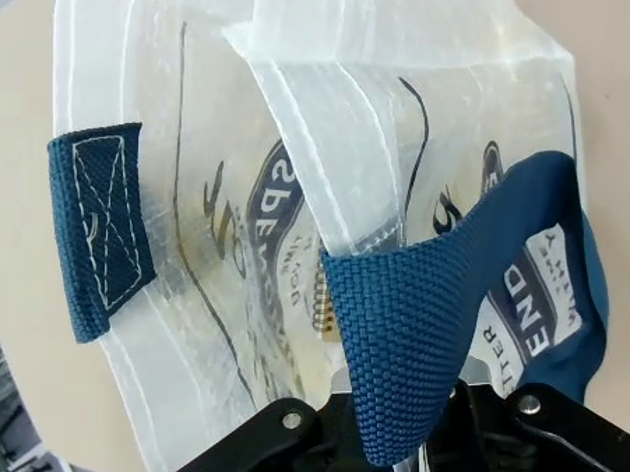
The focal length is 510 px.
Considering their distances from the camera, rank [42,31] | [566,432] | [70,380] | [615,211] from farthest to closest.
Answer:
[70,380], [42,31], [615,211], [566,432]

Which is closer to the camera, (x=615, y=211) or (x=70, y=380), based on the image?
(x=615, y=211)

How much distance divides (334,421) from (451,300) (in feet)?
0.12

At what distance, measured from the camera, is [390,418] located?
0.09m

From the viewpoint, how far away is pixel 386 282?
0.292 feet

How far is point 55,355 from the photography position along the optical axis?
21.84 inches

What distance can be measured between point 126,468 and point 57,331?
192mm

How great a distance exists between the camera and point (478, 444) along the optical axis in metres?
0.09

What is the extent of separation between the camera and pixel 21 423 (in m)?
2.05

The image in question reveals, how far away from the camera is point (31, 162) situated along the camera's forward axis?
48.4 cm

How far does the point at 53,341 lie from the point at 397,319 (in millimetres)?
574

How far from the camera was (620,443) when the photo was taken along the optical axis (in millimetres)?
80

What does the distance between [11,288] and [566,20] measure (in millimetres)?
636

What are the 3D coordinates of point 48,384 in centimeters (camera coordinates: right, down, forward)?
(-34.7, 19.3, 58.0)

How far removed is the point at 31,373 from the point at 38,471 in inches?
83.21

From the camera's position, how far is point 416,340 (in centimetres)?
9.2

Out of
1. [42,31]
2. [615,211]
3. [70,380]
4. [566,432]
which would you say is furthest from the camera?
[70,380]

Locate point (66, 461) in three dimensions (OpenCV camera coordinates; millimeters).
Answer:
(-363, 325, 627)

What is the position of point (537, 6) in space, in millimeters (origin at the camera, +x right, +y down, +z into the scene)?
(144, -151, 288)

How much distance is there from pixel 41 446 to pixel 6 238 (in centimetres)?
189.6

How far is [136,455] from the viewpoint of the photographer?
55.2 centimetres

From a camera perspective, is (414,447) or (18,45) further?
(18,45)

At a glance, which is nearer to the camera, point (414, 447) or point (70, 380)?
point (414, 447)
